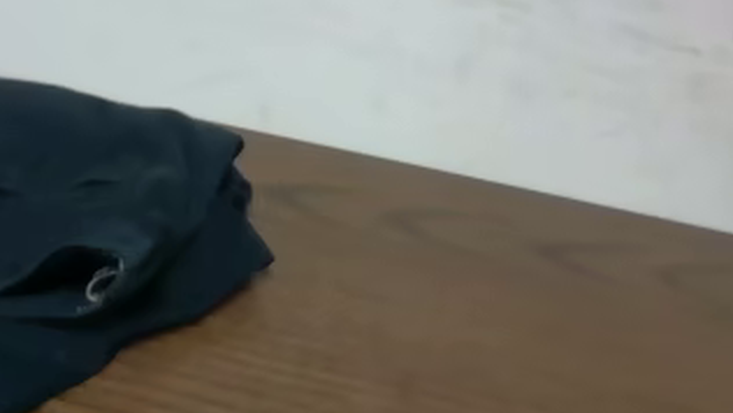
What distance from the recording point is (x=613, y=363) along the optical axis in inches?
17.23

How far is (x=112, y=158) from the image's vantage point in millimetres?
426

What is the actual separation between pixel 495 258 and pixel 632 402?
0.14 metres

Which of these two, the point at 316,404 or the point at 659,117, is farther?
the point at 659,117

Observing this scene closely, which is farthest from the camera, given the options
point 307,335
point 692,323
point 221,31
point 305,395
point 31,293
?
point 221,31

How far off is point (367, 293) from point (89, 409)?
0.18m

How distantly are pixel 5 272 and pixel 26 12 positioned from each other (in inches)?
13.04

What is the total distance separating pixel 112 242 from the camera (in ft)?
1.09

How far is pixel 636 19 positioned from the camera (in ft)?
1.87

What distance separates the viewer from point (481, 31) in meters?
0.58

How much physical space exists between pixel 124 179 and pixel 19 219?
0.179 ft

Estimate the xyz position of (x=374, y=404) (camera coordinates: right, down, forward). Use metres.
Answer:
(0.004, 0.097, 0.361)

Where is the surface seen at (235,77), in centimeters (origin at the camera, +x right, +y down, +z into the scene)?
(-10.4, -10.1, 60.4)

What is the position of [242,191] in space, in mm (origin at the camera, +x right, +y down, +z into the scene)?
(-79, -9, 484)

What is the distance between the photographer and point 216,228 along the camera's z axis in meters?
0.42

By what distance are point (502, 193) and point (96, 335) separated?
369 mm

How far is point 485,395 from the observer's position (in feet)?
1.27

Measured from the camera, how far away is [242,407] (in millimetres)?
341

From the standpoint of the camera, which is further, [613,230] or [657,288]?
[613,230]

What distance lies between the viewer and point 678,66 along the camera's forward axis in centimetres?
58.4

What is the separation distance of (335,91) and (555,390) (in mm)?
306

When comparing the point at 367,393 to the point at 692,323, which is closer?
the point at 367,393

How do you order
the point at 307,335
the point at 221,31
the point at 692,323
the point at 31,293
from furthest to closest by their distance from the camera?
the point at 221,31
the point at 692,323
the point at 307,335
the point at 31,293
